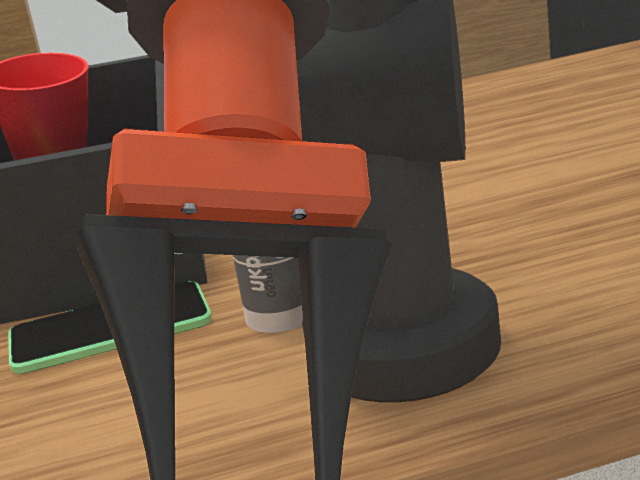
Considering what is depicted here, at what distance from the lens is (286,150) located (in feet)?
1.081

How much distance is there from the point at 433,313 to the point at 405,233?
0.057 meters

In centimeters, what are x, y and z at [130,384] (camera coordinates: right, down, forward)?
(-5.4, 4.1, 30.1)

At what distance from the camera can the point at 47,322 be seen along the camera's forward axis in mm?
769

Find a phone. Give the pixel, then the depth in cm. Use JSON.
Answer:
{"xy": [89, 332], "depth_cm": 74.4}

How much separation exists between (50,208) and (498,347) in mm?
343

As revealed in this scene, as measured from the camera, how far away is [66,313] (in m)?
0.779

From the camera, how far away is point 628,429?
577mm

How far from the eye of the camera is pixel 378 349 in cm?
60.8

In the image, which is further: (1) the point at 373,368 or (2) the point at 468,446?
(1) the point at 373,368

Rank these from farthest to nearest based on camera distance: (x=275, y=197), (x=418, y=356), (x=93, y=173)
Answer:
1. (x=93, y=173)
2. (x=418, y=356)
3. (x=275, y=197)

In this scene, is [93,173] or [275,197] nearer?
[275,197]

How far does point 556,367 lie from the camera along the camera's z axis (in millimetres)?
628

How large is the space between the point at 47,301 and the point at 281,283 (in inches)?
7.97

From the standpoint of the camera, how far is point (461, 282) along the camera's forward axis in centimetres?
67.1

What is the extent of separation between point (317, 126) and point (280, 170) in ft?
0.804

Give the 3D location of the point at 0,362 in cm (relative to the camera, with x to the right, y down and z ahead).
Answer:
(-22.5, 8.6, 74.0)

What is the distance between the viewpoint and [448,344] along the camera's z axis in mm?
606
